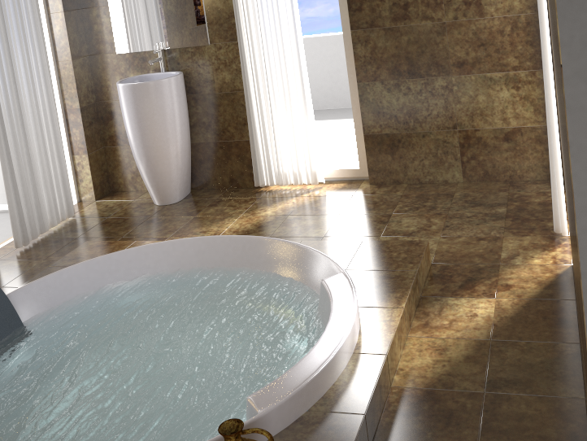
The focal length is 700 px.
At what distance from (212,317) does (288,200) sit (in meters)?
1.67

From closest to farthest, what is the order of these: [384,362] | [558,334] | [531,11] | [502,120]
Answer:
[384,362]
[558,334]
[531,11]
[502,120]

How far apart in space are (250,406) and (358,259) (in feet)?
3.98

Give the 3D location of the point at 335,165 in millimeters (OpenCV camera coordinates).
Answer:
(324, -417, 5534)

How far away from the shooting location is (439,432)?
2.50 meters

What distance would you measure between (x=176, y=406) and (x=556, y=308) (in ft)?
5.14

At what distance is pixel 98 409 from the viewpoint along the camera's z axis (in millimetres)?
2786

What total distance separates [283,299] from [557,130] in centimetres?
157

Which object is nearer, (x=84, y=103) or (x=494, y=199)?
(x=494, y=199)

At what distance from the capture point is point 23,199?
15.3 feet

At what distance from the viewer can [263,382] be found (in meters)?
2.78

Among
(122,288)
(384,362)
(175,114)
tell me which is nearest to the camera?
(384,362)

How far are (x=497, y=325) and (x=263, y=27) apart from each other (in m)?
2.59

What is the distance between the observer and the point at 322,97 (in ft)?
24.6

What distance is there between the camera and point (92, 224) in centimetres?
496

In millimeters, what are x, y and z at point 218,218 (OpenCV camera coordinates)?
(-484, -21, 4709)

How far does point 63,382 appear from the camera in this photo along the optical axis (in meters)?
2.99

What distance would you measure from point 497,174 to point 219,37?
2112 millimetres

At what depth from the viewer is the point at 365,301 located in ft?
10.2

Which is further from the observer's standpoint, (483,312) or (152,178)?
(152,178)

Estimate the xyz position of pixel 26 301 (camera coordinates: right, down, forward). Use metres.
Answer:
(-1.25, 0.36, 3.57)

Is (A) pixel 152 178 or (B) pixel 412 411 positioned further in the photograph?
(A) pixel 152 178

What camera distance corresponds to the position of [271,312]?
10.7ft
